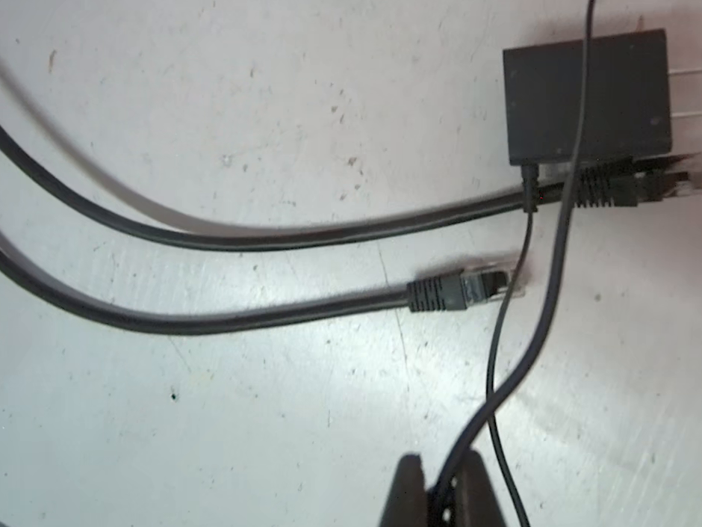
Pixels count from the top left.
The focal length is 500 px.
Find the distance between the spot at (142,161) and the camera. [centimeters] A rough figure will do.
23
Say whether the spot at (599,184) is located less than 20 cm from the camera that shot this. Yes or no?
Yes
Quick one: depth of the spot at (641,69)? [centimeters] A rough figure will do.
13
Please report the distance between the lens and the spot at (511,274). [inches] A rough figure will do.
7
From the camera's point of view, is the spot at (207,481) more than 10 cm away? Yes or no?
Yes
